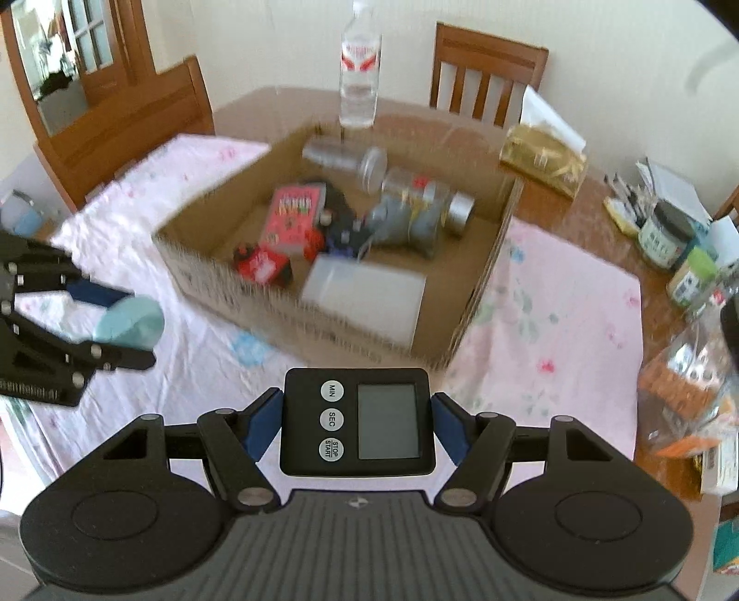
Q1. What's the z-distance of the spot at (177, 224) from the camera in metres?
A1. 0.26

Q2. Can you measure the spot at (164, 151) to the spot at (337, 199) in metres?
A2. 0.39

Q3. Range to the spot at (74, 343) in metres?
A3. 0.13

Q4. Distance from the spot at (434, 369) to the spot at (177, 224) in metres?
A4. 0.24

